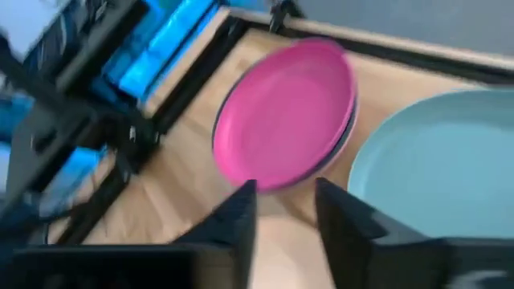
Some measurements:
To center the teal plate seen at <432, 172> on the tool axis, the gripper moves 131 millimetres to the right and 41 millimetres down.
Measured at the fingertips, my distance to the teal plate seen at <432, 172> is 170 millimetres.
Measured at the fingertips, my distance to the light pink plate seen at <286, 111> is 223 millimetres.
